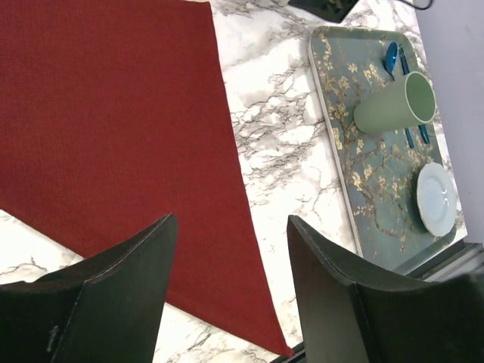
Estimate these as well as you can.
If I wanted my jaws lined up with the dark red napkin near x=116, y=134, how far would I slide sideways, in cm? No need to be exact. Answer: 13 to the left
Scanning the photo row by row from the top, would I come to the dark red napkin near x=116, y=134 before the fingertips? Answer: yes
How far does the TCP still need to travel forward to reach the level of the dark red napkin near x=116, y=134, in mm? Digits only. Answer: 168
